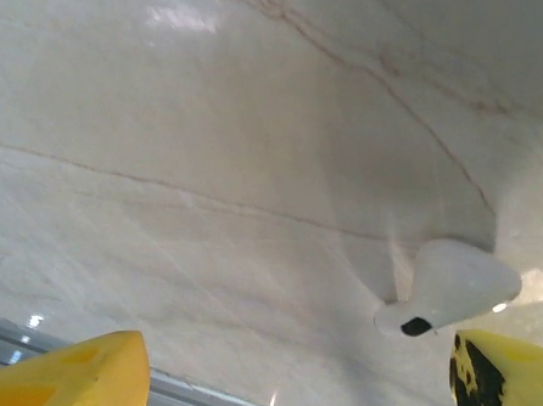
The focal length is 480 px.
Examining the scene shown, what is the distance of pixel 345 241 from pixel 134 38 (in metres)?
0.051

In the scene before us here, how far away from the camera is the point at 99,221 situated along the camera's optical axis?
11.3 cm

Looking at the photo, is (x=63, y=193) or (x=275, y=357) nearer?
(x=63, y=193)

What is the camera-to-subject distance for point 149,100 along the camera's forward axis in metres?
0.082

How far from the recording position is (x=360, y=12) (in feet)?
0.194

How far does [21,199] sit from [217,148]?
2.47 inches

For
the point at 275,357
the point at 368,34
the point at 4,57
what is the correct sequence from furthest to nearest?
the point at 275,357
the point at 4,57
the point at 368,34

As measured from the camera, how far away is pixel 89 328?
0.160m

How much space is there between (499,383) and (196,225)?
0.063 metres

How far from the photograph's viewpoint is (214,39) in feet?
0.226

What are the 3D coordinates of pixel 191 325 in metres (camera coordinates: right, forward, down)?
(-0.022, 0.134, 0.033)

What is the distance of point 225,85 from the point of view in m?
0.074

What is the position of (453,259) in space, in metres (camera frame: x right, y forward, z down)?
(0.030, 0.079, 0.009)

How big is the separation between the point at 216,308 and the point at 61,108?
0.061 meters

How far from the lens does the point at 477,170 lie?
69mm

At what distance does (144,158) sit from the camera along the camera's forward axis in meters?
0.093

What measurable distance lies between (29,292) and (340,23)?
0.453ft

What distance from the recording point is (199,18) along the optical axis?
68mm

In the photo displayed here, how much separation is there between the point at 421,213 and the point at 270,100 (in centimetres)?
3.1

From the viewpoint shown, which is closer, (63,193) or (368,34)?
(368,34)

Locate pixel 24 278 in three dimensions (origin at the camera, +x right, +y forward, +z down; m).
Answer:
(-0.075, 0.150, 0.023)

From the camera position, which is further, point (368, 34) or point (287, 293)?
point (287, 293)

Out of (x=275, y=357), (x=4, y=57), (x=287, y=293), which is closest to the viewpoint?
(x=4, y=57)
